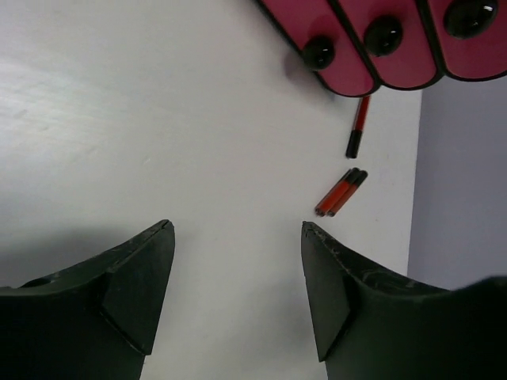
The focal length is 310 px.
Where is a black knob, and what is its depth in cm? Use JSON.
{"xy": [384, 32], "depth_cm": 24.6}
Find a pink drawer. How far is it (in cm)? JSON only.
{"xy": [305, 20], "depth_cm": 27.6}
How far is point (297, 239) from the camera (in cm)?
35.2
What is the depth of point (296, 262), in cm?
35.4
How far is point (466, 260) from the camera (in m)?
0.628
